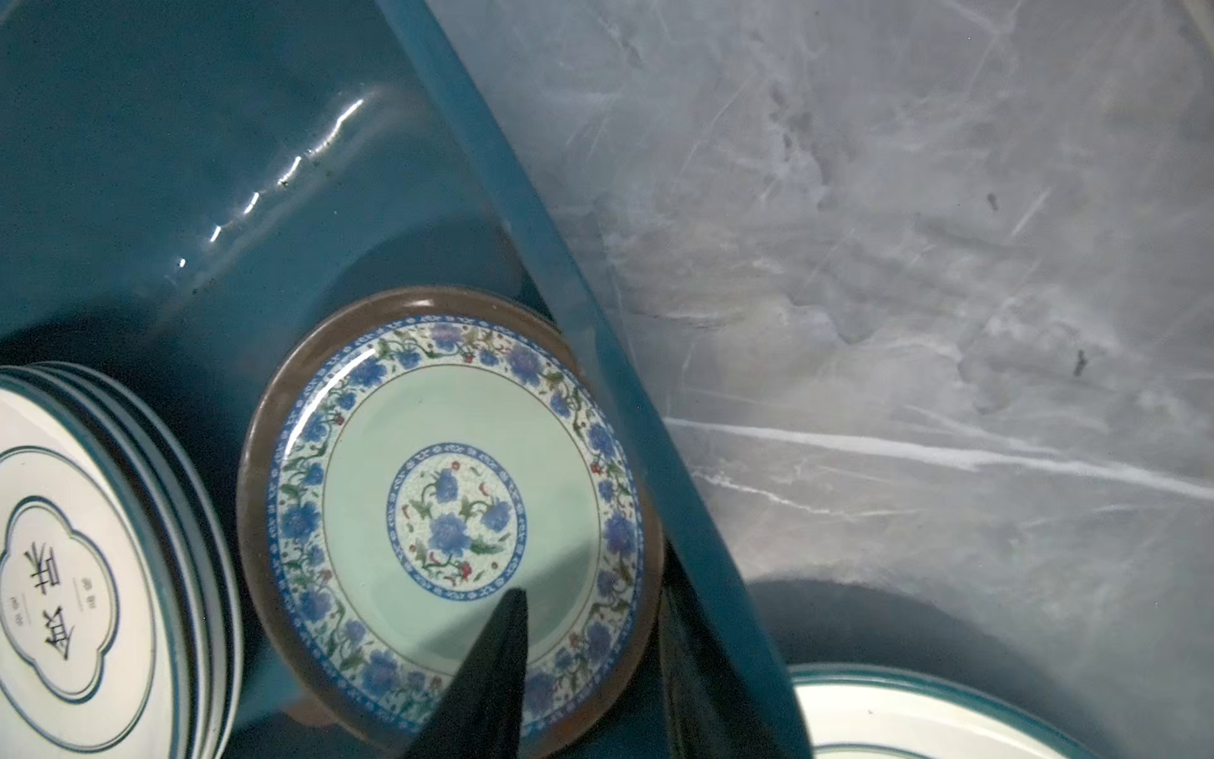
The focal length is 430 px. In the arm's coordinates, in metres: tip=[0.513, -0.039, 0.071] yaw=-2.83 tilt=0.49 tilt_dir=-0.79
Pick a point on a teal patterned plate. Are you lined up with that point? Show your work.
Teal patterned plate: at (444, 486)
Spot straight below the gripper: (620, 530)
Gap right in the image ≈ -0.064 m
Gap up in the image ≈ 0.009 m
Image right, in the arm's axes = (cos(yaw), sin(yaw)) = (cos(-2.83), sin(-2.83)) = (-0.952, -0.307)
Image up, in the arm's axes = (-sin(yaw), cos(yaw)) = (0.307, -0.952)
Move = gap right × image right + gap up × image up = -0.064 × (-0.952, -0.307) + 0.009 × (0.307, -0.952) = (0.064, 0.011) m
Goal = tip + move = (0.513, -0.039) + (0.064, 0.011) = (0.577, -0.028) m
Distance to move = √(0.064² + 0.011²) = 0.065 m
Lined up (within 0.02 m)? 0.065 ≥ 0.02, so no
